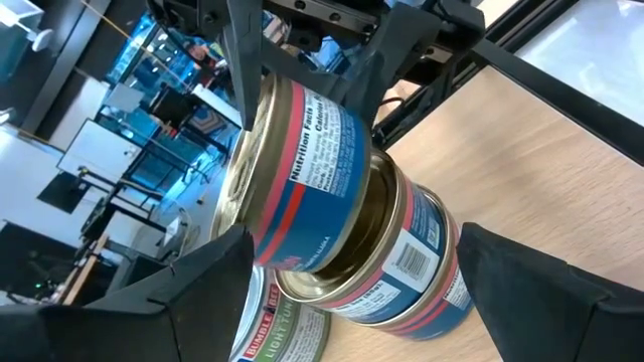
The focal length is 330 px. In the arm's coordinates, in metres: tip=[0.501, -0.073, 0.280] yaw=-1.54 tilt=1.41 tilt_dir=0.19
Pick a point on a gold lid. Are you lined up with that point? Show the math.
Gold lid: at (314, 288)
Spot straight below the gripper: (498, 354)
Offset right in the picture ≈ -0.042 m
Offset up in the picture ≈ 0.016 m
Picture right, in the arm's axes = (cos(yaw), sin(yaw)) = (cos(-1.54), sin(-1.54)) = (0.031, -1.000)
Picture up, in the arm's axes = (-sin(yaw), cos(yaw)) = (1.000, 0.031)
Move = offset right × picture right + offset up × picture up = -0.042 × (0.031, -1.000) + 0.016 × (1.000, 0.031) = (0.015, 0.042) m
Goal = tip + move = (0.501, -0.073) + (0.015, 0.042) = (0.516, -0.031) m
Distance to move = √(0.015² + 0.042²) = 0.045 m
Lined up (within 0.02 m)? 0.045 ≥ 0.02, so no
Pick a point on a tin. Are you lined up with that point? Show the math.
Tin: at (294, 189)
Spot straight below the gripper: (498, 354)
Offset right in the picture ≈ -0.009 m
Offset up in the picture ≈ 0.016 m
Picture right, in the arm's axes = (cos(yaw), sin(yaw)) = (cos(-1.54), sin(-1.54)) = (0.031, -1.000)
Picture up, in the arm's axes = (-sin(yaw), cos(yaw)) = (1.000, 0.031)
Move = offset right × picture right + offset up × picture up = -0.009 × (0.031, -1.000) + 0.016 × (1.000, 0.031) = (0.016, 0.009) m
Goal = tip + move = (0.501, -0.073) + (0.016, 0.009) = (0.517, -0.064) m
Distance to move = √(0.016² + 0.009²) = 0.018 m
Lined up (within 0.02 m)? 0.018 < 0.02, so yes
